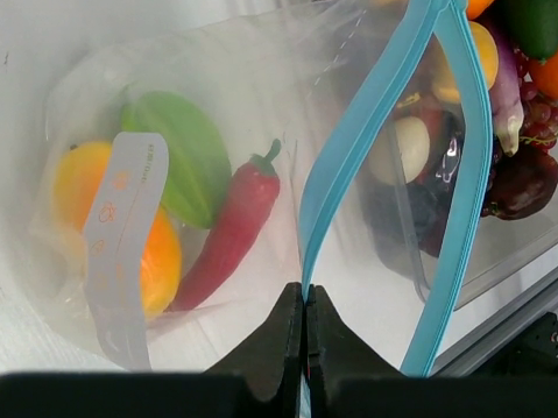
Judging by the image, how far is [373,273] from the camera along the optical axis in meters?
0.446

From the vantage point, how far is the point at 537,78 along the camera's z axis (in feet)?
1.411

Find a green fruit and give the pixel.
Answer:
(191, 150)

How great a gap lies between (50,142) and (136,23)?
0.101m

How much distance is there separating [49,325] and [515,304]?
0.541 meters

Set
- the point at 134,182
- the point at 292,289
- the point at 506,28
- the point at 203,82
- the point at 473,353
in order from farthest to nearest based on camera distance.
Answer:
1. the point at 473,353
2. the point at 506,28
3. the point at 203,82
4. the point at 134,182
5. the point at 292,289

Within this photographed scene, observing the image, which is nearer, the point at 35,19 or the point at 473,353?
the point at 35,19

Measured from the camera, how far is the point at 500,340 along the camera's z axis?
550 millimetres

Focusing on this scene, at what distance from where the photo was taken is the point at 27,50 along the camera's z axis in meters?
0.301

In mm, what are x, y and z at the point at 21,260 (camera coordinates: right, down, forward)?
(-167, 34, 306)

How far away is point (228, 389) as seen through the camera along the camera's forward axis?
0.032m

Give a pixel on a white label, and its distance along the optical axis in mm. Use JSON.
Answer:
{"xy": [126, 232], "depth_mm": 243}

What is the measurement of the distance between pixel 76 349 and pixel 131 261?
12.4 centimetres

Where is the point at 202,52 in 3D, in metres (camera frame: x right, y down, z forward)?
(-0.056, -0.116, 0.349)

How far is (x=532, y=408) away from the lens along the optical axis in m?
0.030

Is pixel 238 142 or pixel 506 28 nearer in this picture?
pixel 238 142

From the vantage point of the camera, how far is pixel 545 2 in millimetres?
372

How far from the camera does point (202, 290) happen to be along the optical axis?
0.344 m

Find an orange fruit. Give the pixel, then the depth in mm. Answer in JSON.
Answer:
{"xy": [155, 267], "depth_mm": 280}

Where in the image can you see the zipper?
[322, 174]

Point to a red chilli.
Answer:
(231, 226)

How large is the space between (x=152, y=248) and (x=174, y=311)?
0.083 metres
